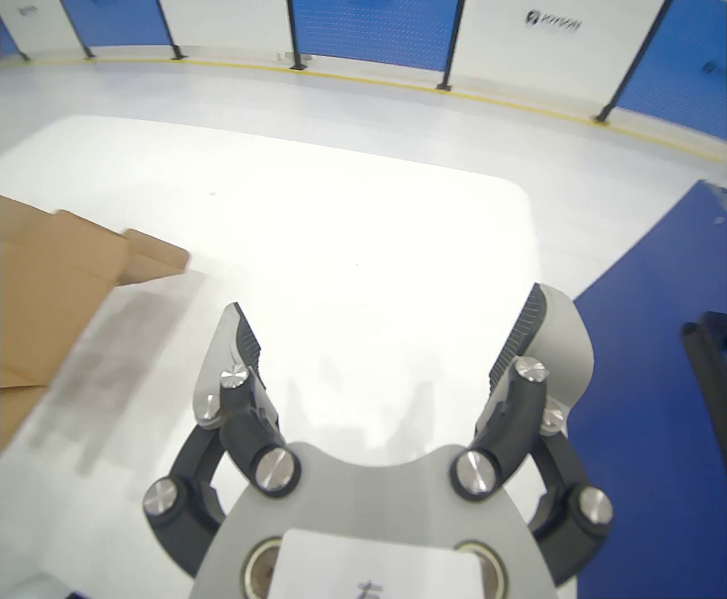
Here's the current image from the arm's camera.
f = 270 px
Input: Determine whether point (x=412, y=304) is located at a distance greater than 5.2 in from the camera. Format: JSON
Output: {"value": true}
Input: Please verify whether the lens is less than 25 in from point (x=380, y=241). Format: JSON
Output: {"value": true}
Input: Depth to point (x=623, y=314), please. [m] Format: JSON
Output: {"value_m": 0.279}
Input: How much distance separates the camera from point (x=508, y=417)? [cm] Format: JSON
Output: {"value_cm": 7.1}
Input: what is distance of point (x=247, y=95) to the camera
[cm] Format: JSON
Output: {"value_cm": 241.7}
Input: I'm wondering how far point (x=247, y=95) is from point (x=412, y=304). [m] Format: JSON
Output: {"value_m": 3.055}
